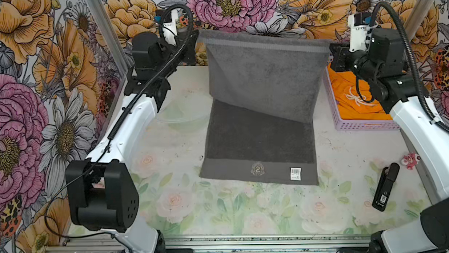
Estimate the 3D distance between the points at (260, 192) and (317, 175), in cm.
20.0
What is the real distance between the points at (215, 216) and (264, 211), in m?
0.152
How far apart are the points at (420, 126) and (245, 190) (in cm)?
56.9
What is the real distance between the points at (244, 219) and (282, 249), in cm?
13.4
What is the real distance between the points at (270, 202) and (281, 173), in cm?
10.6
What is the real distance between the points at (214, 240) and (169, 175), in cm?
25.1
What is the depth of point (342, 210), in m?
0.855
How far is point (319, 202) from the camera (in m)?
0.865
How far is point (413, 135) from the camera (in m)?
0.508
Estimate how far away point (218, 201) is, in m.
0.868
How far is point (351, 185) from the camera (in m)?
0.909
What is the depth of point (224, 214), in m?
0.841
